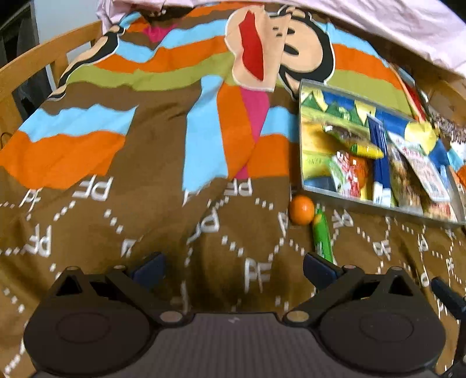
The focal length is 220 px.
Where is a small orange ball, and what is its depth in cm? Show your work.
Pixel: (301, 206)
Edge pixels: (301, 194), (301, 225)
Apparent span = 225 − 194 = 31 px
True span ≈ 3.6 cm
Distance = focal length × true span / apparent span = 220 × 3.6 / 31 = 25.5 cm
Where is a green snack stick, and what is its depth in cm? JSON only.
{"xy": [322, 237], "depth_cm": 22.0}
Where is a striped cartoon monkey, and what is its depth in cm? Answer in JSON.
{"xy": [305, 48], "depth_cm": 37.7}
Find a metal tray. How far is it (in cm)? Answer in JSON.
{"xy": [379, 203], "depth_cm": 23.5}
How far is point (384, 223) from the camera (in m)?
0.254
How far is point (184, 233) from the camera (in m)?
0.162
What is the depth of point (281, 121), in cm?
31.2
